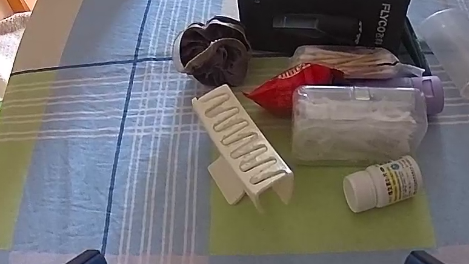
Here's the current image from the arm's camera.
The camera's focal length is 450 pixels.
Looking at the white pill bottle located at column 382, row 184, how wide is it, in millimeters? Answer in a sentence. My estimate is 27 millimeters.
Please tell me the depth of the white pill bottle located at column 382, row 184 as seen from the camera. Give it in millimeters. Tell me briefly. 274 millimeters, roughly.
